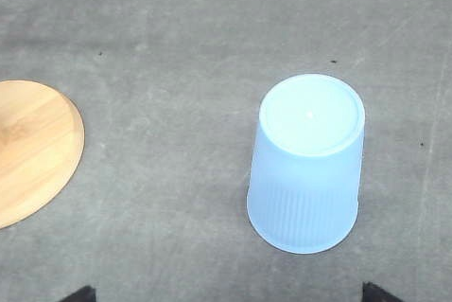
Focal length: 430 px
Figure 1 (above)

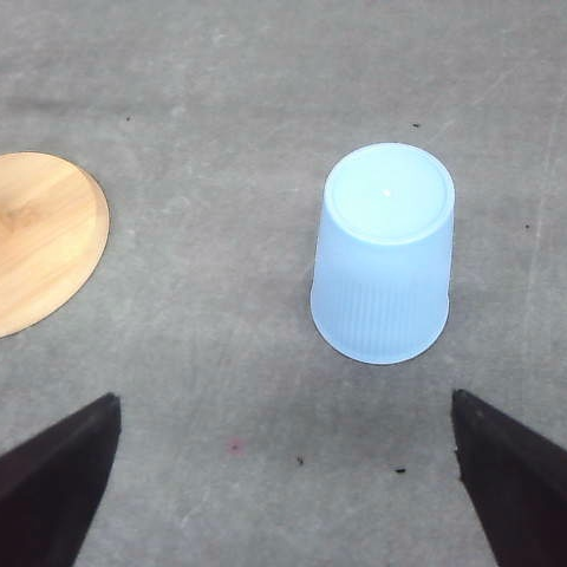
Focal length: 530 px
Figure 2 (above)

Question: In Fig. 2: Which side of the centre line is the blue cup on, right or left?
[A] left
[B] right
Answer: [B] right

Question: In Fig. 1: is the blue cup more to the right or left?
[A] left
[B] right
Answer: [B] right

